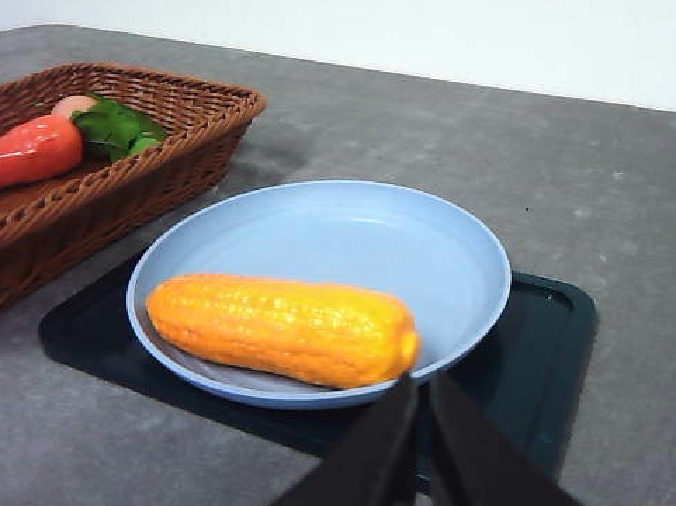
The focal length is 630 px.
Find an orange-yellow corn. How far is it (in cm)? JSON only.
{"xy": [286, 326], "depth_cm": 27.7}
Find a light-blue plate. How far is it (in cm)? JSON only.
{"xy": [367, 242], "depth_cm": 40.6}
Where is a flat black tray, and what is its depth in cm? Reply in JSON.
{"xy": [548, 323], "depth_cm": 35.1}
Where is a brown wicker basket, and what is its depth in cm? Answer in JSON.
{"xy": [87, 190], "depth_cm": 34.4}
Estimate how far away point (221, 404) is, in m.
0.289
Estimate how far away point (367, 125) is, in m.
0.619
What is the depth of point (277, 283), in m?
0.299
